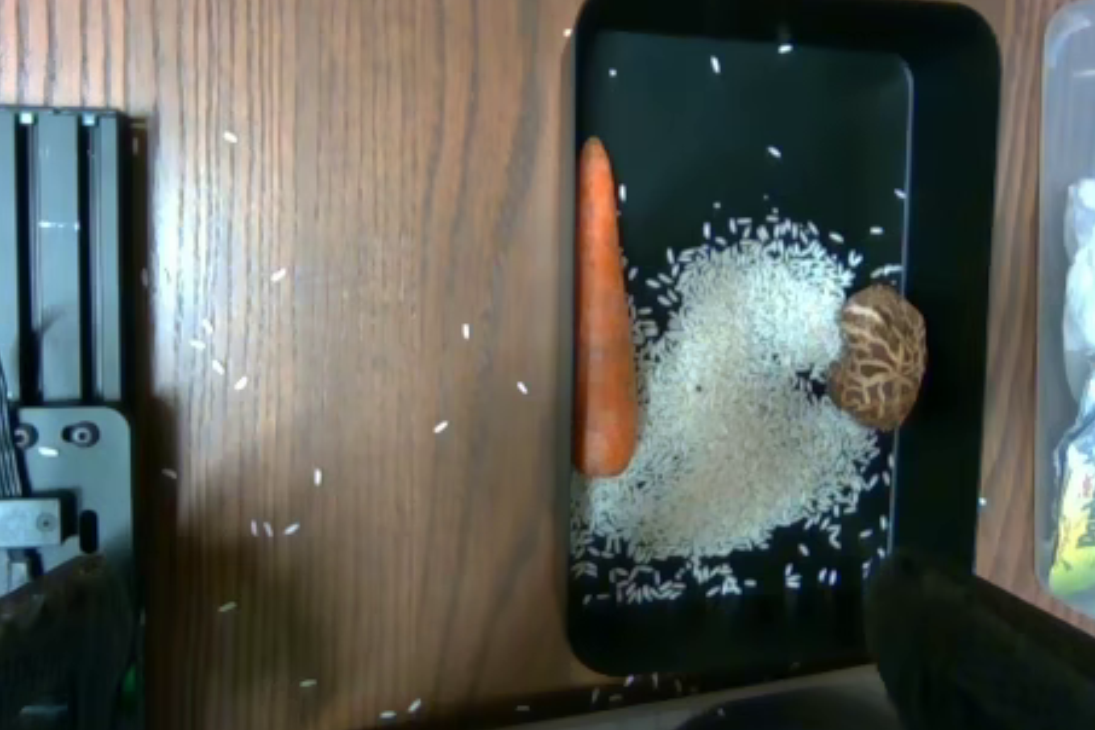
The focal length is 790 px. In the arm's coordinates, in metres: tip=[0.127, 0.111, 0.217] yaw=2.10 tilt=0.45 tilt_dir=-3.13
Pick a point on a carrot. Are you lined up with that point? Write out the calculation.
Carrot: at (603, 329)
Spot straight below the gripper: (366, 360)
Error right in the picture ≈ 0.091 m
Error up in the picture ≈ 0.014 m
Picture right, in the arm's axes = (cos(yaw), sin(yaw)) = (cos(2.10), sin(2.10)) = (-0.505, 0.863)
Picture up, in the arm's axes = (-sin(yaw), cos(yaw)) = (-0.863, -0.505)
Move = error right * picture right + error up * picture up = 0.091 * (-0.505, 0.863) + 0.014 * (-0.863, -0.505) = (-0.058, 0.071) m
New position = tip + move = (0.127, 0.111) + (-0.058, 0.071) = (0.069, 0.182) m
Length of the move = sqrt((-0.058)^2 + 0.071^2) = 0.092 m
Lined up (within 0.02 m)? 0.092 >= 0.02, so no
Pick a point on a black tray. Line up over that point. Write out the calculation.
Black tray: at (871, 100)
Spot straight below the gripper: (366, 360)
Error right in the picture ≈ 0.226 m
Error up in the picture ≈ 0.115 m
Picture right, in the arm's axes = (cos(yaw), sin(yaw)) = (cos(2.10), sin(2.10)) = (-0.505, 0.863)
Picture up, in the arm's axes = (-sin(yaw), cos(yaw)) = (-0.863, -0.505)
Move = error right * picture right + error up * picture up = 0.226 * (-0.505, 0.863) + 0.115 * (-0.863, -0.505) = (-0.213, 0.137) m
New position = tip + move = (0.127, 0.111) + (-0.213, 0.137) = (-0.086, 0.248) m
Length of the move = sqrt((-0.213)^2 + 0.137^2) = 0.253 m
Lined up before moving (within 0.02 m)? 0.253 >= 0.02, so no
